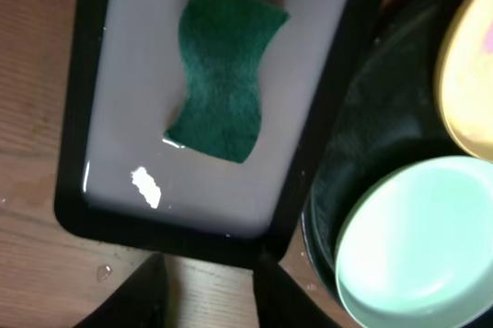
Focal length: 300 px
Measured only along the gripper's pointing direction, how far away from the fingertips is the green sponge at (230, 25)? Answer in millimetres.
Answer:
Approximately 147 millimetres.
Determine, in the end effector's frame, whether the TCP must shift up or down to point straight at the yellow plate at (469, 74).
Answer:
In the end effector's frame, the vertical direction toward the yellow plate at (469, 74) is up.
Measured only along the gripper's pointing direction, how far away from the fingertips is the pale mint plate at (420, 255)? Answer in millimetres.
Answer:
Approximately 151 millimetres.
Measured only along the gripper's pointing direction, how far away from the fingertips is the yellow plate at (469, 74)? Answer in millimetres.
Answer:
Approximately 174 millimetres.
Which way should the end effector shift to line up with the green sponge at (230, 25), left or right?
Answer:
Hmm, right.
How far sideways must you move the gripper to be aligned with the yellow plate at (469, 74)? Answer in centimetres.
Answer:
Estimate: 20.8 centimetres right.
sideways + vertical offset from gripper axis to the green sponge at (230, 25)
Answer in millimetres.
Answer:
The in-plane displacement from the gripper axis to the green sponge at (230, 25) amounts to 13 millimetres right and 68 millimetres up.
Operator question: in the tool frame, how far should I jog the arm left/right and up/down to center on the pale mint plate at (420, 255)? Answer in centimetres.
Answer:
The sideways and vertical offset from the gripper's axis to the pale mint plate at (420, 255) is 20.7 centimetres right and 13.8 centimetres down.
